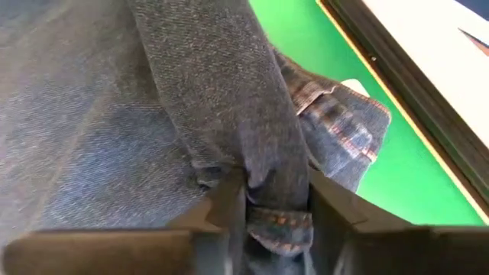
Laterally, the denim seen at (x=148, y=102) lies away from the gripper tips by 6.6 centimetres left.
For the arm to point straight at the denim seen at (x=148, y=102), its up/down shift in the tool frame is 2.5 centimetres up.
